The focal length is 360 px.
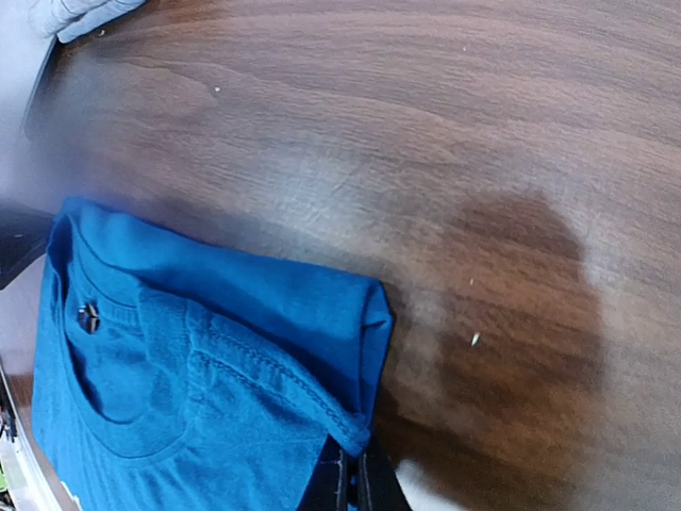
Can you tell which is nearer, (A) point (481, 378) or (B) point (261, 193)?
(A) point (481, 378)

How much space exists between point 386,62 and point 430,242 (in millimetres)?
63

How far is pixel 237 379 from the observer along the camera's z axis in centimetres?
11.6

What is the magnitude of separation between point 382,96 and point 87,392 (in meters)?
0.217

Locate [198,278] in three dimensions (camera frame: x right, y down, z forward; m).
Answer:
(-0.056, 0.010, 0.130)

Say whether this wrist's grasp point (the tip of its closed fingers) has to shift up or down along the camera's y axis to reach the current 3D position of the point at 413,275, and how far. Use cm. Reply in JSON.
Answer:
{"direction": "up", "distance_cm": 4.8}

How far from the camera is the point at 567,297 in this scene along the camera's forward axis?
0.081 m

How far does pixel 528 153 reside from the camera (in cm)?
8.8

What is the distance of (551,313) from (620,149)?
0.049 m

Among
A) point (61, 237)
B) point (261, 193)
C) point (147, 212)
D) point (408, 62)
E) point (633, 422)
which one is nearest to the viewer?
point (633, 422)

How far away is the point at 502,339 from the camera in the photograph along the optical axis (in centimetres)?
8.8

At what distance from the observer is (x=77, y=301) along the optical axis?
0.583 feet

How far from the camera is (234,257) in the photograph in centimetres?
12.7

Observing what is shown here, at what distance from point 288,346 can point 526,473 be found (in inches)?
3.24

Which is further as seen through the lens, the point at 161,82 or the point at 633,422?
the point at 161,82

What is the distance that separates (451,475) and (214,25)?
226mm

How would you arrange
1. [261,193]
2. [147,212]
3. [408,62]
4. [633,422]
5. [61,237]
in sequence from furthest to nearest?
[61,237]
[147,212]
[261,193]
[408,62]
[633,422]

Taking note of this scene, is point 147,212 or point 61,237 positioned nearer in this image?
point 147,212

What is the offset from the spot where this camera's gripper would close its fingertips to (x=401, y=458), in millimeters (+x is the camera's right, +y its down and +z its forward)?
(15, 8, 5)

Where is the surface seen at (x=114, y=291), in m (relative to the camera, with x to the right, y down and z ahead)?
(-0.117, 0.019, 0.156)

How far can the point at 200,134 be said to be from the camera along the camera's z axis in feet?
0.495

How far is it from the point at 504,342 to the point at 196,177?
0.450 ft

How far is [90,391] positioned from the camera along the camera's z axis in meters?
0.162

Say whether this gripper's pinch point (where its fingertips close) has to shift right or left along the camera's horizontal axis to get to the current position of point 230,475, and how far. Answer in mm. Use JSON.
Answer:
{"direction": "left", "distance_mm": 47}

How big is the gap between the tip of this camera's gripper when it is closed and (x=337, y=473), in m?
0.023

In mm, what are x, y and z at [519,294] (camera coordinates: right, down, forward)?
(46, 11, 87)

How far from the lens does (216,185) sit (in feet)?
0.465
